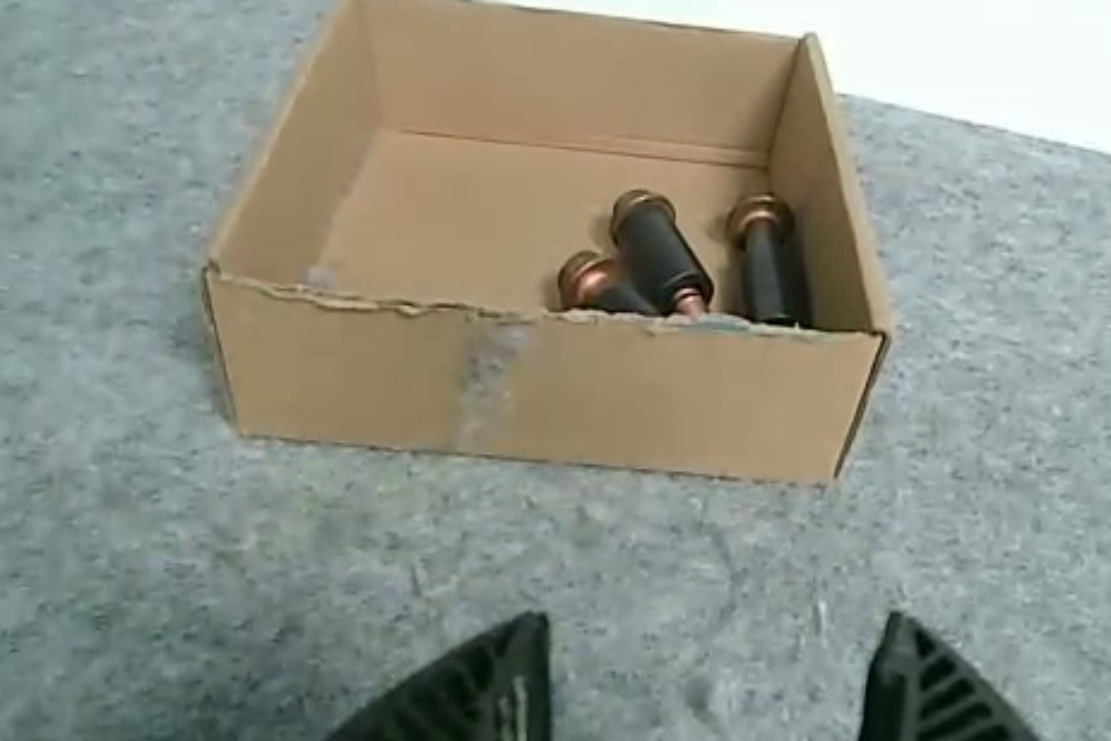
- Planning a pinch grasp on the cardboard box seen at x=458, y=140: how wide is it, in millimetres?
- 149 millimetres
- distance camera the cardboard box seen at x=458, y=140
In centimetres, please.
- 36.6 centimetres
